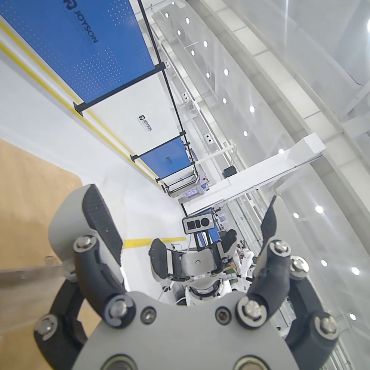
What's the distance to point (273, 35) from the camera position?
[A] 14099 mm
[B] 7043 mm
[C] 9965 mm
B
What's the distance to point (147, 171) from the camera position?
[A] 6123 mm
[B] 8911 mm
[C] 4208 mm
C
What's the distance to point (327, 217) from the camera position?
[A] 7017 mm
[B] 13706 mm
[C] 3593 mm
A
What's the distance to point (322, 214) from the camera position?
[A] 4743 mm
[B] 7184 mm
B
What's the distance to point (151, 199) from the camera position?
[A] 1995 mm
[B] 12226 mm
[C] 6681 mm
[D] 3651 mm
D
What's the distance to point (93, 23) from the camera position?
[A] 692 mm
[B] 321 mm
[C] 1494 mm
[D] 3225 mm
C
